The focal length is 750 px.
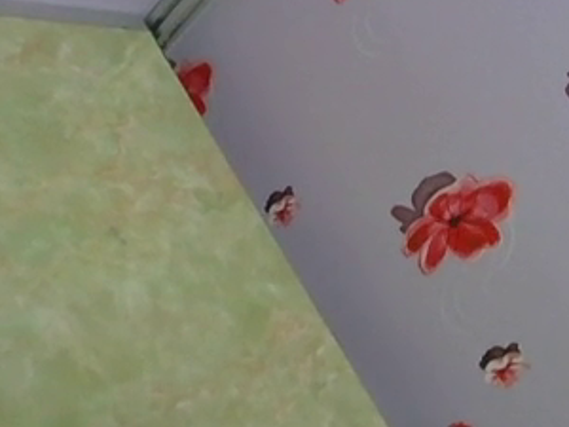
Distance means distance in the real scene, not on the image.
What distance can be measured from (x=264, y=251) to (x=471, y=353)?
0.704 feet

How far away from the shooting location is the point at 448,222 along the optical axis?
27.45 inches

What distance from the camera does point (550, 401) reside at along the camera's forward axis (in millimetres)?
665

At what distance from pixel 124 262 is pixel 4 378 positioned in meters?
0.145

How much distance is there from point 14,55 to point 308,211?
1.069 ft

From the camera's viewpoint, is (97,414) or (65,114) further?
(65,114)

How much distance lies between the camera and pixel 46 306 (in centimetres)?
49.0

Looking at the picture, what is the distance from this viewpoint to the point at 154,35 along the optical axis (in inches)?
32.40

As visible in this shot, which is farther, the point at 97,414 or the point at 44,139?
the point at 44,139

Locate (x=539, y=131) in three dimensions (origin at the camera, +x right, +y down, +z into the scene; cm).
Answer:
(21.7, -6.9, 64.5)

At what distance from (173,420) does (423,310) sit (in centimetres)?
30.0

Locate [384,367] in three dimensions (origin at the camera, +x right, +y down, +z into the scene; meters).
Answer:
(0.099, 0.154, 0.748)

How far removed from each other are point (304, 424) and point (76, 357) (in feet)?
0.673

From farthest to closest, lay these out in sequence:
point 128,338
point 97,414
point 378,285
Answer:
1. point 378,285
2. point 128,338
3. point 97,414

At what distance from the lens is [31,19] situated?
0.651m

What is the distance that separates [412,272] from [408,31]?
0.743 ft

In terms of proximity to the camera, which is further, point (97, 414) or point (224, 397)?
point (224, 397)

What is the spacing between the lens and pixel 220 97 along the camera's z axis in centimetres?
81.8

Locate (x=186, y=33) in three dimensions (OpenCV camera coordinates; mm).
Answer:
(-109, -200, 828)

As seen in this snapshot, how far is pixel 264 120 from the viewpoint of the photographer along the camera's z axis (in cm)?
79.1

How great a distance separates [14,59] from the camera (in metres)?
0.605

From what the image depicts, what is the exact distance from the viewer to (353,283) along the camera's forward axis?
2.482 feet

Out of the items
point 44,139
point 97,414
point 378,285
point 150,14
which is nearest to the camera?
point 97,414
